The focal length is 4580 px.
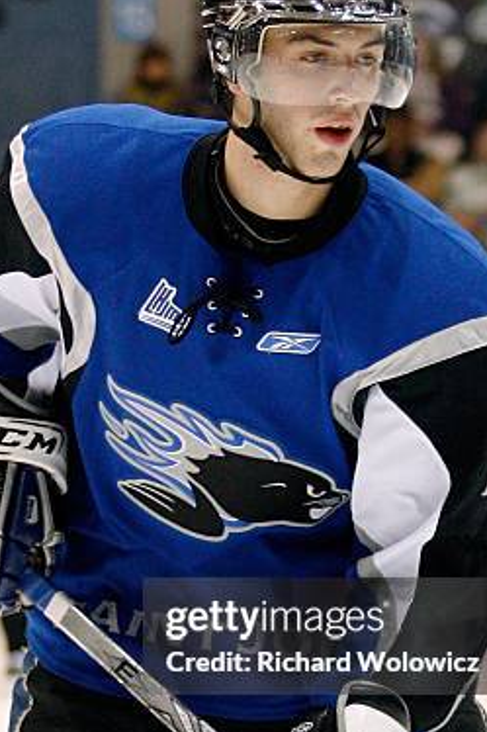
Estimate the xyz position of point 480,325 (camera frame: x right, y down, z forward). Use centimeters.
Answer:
(22, -4, 419)

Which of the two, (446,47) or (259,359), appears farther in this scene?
(446,47)

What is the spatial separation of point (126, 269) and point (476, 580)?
45 centimetres

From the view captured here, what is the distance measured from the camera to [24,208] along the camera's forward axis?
448 centimetres

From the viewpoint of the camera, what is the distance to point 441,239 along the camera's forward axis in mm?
4276

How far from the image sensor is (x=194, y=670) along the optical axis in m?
4.43

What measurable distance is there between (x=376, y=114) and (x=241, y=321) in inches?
10.0

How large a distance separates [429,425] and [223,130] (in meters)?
0.54

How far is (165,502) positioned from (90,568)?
177 mm

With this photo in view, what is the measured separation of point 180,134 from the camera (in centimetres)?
457

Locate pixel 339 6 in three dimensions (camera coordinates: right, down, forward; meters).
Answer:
(0.09, -0.33, 4.27)

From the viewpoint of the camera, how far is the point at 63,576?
4587mm

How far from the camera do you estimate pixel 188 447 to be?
4.33 meters

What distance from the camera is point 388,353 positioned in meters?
4.16

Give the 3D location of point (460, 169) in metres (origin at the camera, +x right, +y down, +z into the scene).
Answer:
(0.61, -0.55, 12.86)

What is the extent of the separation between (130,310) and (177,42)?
8.87m

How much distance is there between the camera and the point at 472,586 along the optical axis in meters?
4.21

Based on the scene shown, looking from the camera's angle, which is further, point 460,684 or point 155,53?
point 155,53

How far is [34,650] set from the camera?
4605 mm

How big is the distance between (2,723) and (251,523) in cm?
474

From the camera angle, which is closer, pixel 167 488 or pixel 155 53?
pixel 167 488
